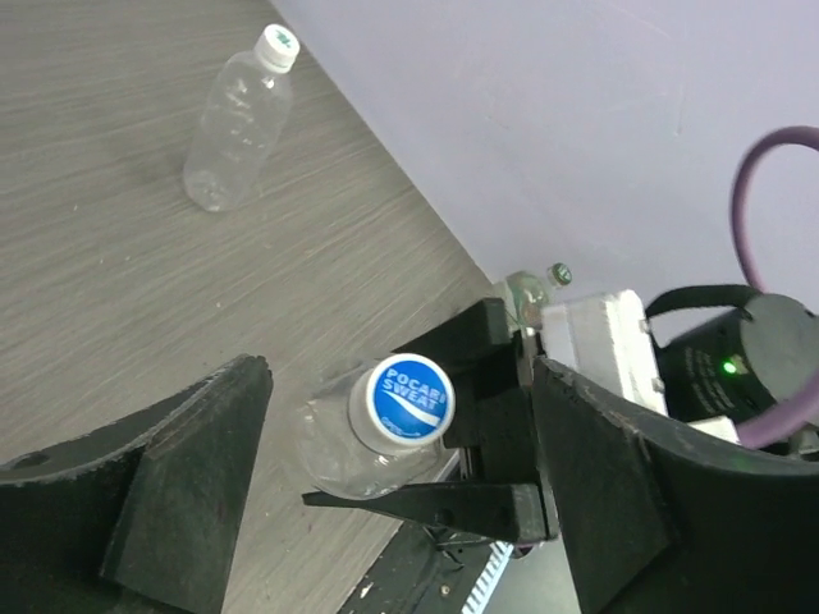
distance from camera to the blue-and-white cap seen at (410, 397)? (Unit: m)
0.156m.

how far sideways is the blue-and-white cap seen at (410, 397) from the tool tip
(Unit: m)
0.003m to the right to line up with the blue-and-white cap seen at (410, 397).

